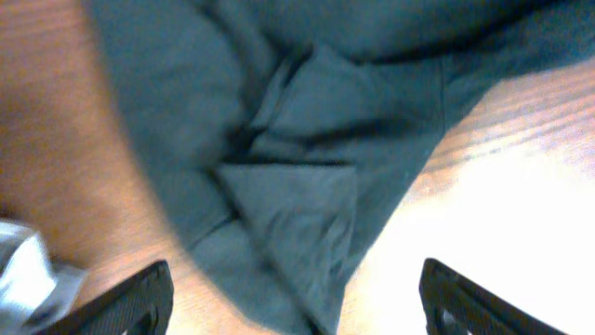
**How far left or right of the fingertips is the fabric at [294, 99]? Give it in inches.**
left: 0.1 in

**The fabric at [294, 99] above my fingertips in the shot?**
yes

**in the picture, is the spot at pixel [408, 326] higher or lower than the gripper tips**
lower

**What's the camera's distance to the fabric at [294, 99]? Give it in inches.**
about 7.9 in

